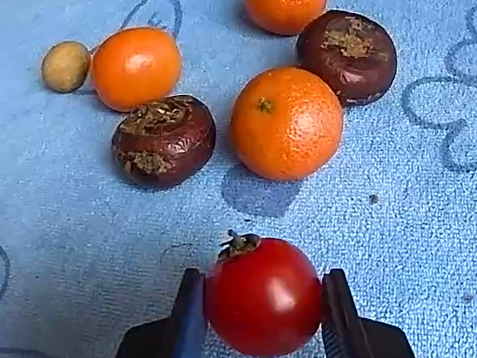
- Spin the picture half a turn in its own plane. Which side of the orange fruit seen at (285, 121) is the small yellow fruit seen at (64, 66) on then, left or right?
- right
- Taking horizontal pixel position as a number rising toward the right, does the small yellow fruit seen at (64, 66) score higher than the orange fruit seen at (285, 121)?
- no
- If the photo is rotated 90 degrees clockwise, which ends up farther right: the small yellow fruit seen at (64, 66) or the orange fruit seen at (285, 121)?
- the small yellow fruit
